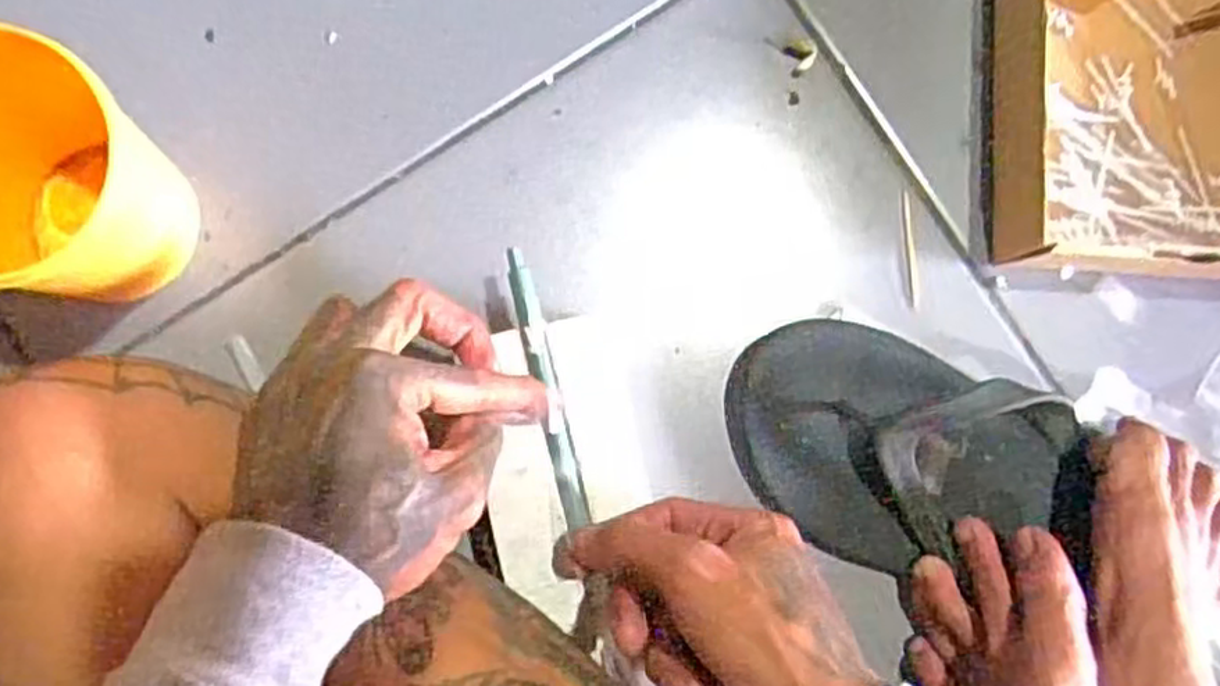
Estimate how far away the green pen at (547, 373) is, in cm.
41.4
